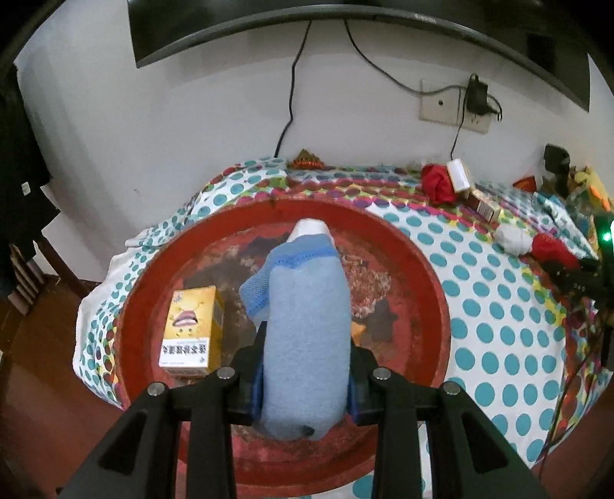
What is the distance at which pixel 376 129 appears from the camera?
0.390 m

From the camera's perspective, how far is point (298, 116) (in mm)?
392

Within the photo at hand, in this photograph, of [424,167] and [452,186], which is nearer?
[452,186]

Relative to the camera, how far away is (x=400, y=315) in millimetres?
214

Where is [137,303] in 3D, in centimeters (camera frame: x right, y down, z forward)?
(-18.8, 4.4, 21.7)

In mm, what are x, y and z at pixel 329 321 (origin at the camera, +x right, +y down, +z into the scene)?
(11, 22, 91)

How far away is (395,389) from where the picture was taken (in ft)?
0.214

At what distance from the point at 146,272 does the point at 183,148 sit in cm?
36.4

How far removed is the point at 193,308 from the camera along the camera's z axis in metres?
0.203

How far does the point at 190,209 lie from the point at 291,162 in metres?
0.229

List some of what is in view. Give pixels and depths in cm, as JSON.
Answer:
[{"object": "blue sock", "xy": [307, 326], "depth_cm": 8.9}, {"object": "red tray", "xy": [430, 284], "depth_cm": 19.5}]

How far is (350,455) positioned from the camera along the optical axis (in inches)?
5.00

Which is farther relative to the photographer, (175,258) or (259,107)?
(259,107)

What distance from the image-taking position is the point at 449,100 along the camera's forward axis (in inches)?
11.90

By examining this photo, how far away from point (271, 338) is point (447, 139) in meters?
0.506

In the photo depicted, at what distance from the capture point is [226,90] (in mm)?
352

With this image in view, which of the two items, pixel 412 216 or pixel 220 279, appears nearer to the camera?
pixel 220 279

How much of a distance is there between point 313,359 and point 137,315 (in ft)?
0.756
